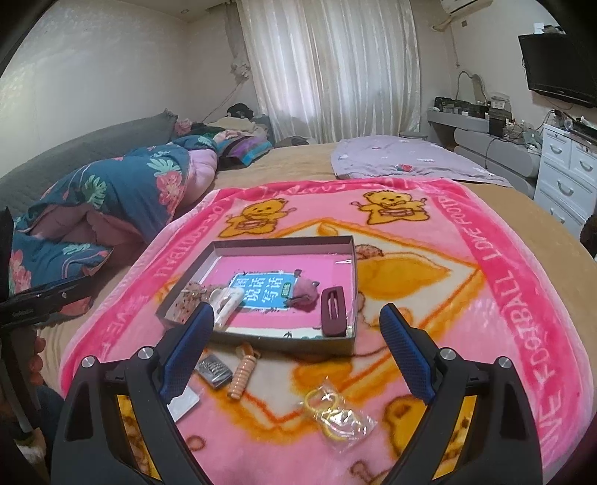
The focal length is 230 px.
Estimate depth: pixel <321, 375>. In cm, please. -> approximately 23.7 centimeters
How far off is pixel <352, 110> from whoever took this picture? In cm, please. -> approximately 229.6 centimeters
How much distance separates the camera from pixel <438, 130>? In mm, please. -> approximately 2169 millimeters
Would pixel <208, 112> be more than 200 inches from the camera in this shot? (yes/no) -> no
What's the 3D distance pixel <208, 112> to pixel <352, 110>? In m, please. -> approximately 1.753 meters
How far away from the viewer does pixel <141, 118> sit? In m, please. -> approximately 1.510 meters
